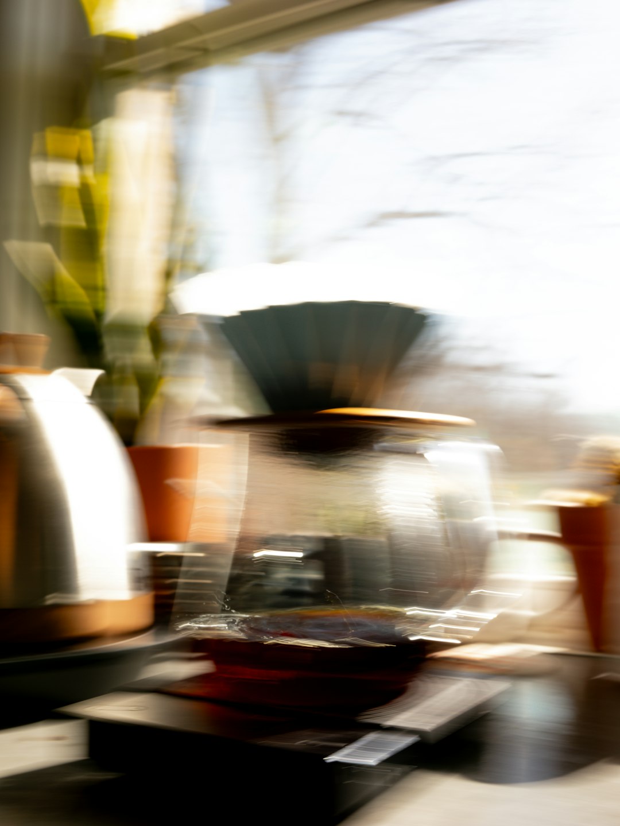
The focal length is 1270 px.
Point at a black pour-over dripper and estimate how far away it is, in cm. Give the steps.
Location: (323, 351)
Opposite edges: (240, 357), (412, 342)
Span in the image = √((412 − 240)² + (357 − 342)²) = 173 px
True span ≈ 8.5 cm
Depth = focal length × true span ÷ span in the image = 1270 × 8.5 ÷ 173 = 62.4 cm
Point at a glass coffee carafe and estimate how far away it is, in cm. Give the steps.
Location: (343, 557)
Opposite edges: (206, 695), (471, 423)
Span in the image = √((471 − 206)² + (695 − 423)²) = 380 px
True span ≈ 17.9 cm
Depth = focal length × true span ÷ span in the image = 1270 × 17.9 ÷ 380 = 59.8 cm
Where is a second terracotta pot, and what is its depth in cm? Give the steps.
Location: (166, 488)
Opposite edges: (163, 445), (170, 541)
Span in the image = √((170 − 163)² + (541 − 445)²) = 96 px
True span ≈ 6.3 cm
Depth = focal length × true span ÷ span in the image = 1270 × 6.3 ÷ 96 = 83.3 cm
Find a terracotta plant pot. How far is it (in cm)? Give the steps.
Location: (590, 562)
Opposite edges: (584, 507), (600, 649)
Span in the image = √((600 − 584)² + (649 − 507)²) = 143 px
True span ≈ 8.4 cm
Depth = focal length × true span ÷ span in the image = 1270 × 8.4 ÷ 143 = 74.6 cm
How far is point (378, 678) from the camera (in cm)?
54.5
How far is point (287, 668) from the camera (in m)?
0.547
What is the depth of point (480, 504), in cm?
63.2
